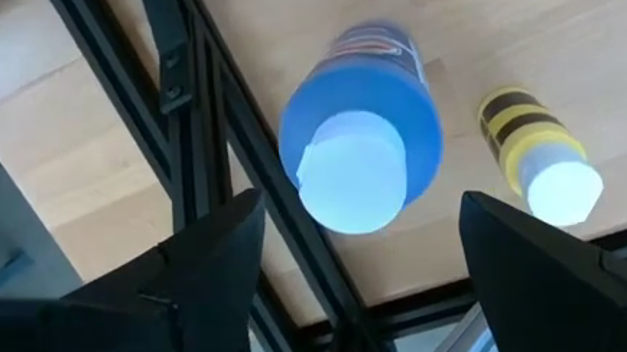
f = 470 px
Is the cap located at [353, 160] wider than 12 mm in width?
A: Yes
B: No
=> A
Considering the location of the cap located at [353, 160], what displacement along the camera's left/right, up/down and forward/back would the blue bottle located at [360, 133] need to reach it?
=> left by 2 mm, down by 7 mm and back by 3 mm
